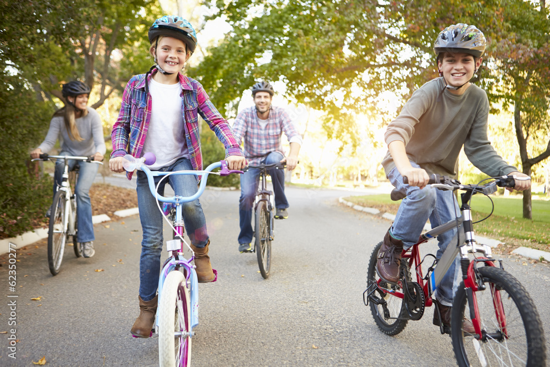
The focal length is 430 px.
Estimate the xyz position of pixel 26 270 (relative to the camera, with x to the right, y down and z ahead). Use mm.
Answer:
(-2919, 1019, 5043)

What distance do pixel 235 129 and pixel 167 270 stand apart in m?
3.54

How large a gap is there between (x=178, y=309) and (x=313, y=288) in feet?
7.89

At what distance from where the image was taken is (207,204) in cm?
1421

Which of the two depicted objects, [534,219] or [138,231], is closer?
[138,231]

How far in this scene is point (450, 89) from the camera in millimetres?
2898

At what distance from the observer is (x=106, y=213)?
1002cm

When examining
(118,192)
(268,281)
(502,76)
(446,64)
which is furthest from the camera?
(118,192)

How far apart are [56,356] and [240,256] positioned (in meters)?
3.57

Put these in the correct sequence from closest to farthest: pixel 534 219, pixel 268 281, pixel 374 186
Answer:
pixel 268 281
pixel 534 219
pixel 374 186

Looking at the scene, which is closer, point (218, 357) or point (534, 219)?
point (218, 357)

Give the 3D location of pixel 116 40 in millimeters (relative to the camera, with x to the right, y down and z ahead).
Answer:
(-5402, -4886, 14688)

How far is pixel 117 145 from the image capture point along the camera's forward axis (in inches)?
116

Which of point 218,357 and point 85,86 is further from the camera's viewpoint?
point 85,86

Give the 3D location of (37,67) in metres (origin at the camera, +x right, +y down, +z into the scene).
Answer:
(-4.68, -2.29, 8.48)

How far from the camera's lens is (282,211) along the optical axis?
19.4 ft

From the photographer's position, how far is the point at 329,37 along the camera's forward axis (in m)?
11.7

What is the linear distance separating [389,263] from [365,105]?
33.7 feet

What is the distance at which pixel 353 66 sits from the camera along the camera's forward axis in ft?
40.5

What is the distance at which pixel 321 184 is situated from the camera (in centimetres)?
5256

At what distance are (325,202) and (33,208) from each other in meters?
13.3

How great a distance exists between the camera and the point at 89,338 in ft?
10.6

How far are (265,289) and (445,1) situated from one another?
7854mm
